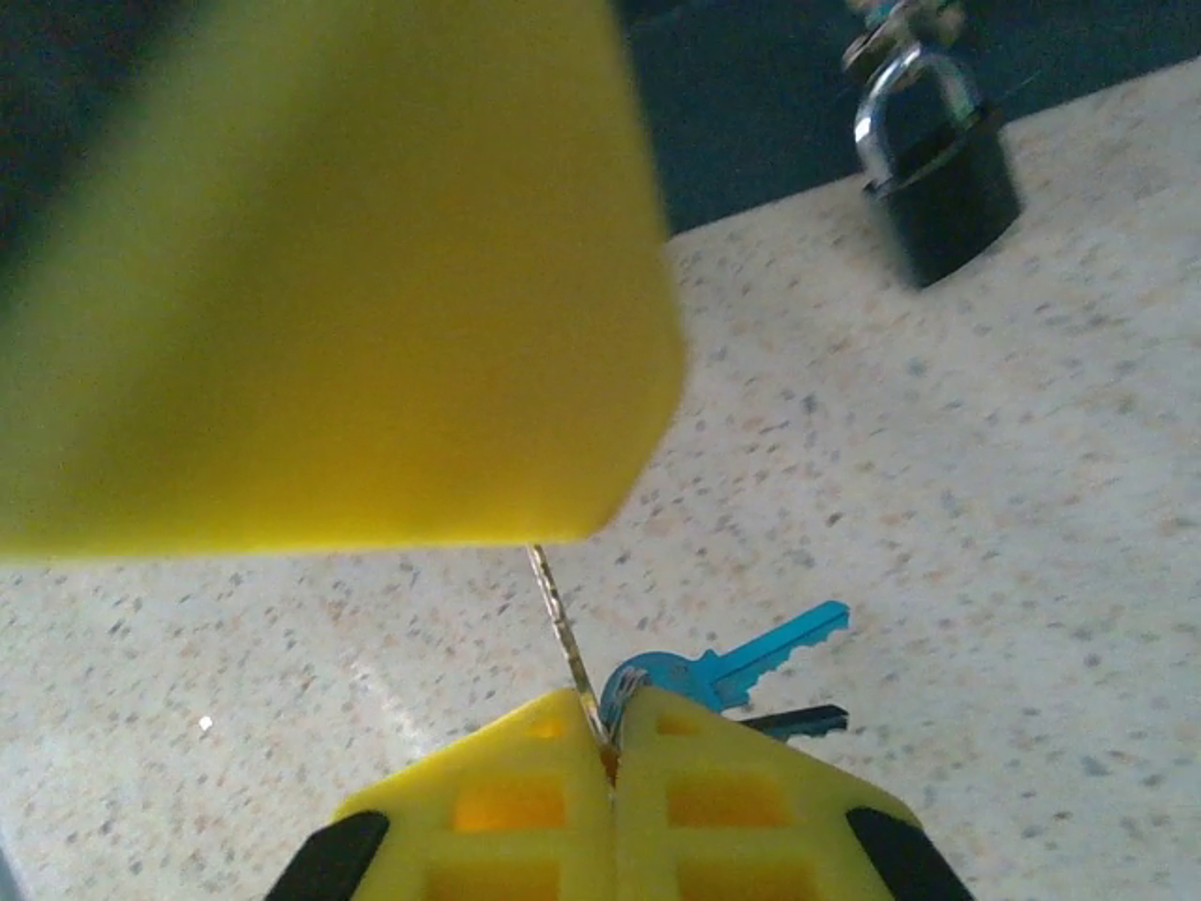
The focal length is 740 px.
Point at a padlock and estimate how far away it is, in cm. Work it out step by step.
Position in the image: (944, 196)
Edge pixels: (866, 189), (998, 126)
Span in the image = √((998 - 866)² + (189 - 126)²) = 146 px
Actual span ≈ 3.1 cm
Distance = focal length · actual span / span in the image = 740 · 3.1 / 146 = 15.7 cm
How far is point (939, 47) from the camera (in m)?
0.152
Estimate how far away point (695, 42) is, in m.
0.141
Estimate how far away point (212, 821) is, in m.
0.204
